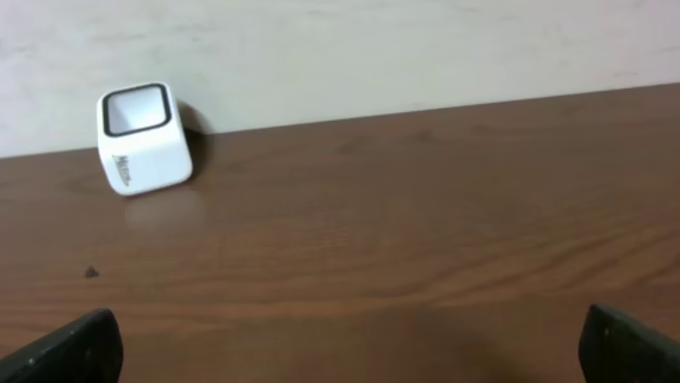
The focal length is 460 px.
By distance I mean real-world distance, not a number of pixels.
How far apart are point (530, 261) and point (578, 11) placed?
1.197 ft

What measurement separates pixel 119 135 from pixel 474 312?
39.1 cm

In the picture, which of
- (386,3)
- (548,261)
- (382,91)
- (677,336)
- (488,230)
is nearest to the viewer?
(677,336)

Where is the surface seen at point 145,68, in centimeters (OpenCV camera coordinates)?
(-24.5, -15.6, 57.2)

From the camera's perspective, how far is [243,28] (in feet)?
1.79

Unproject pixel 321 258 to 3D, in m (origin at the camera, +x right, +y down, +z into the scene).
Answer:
(-0.015, 0.055, 0.377)

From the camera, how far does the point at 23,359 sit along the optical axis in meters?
0.07

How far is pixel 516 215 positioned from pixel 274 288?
215mm

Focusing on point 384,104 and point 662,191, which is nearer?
point 662,191

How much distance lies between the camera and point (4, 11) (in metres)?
0.53

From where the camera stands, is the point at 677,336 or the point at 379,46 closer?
the point at 677,336

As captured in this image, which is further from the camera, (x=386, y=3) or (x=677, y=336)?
(x=386, y=3)

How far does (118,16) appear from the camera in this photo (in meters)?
0.54

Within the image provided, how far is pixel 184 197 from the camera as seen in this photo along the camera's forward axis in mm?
493

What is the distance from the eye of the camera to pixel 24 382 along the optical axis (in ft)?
0.22

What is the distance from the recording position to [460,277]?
1.113 feet

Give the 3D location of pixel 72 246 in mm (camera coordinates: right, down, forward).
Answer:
(-260, 53, 444)

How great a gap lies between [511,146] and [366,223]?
201 millimetres

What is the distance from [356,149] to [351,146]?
1.2cm

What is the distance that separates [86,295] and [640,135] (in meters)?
0.56

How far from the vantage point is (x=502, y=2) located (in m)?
0.53

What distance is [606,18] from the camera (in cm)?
54.5

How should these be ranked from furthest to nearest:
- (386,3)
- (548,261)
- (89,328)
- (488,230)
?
(386,3) → (488,230) → (548,261) → (89,328)
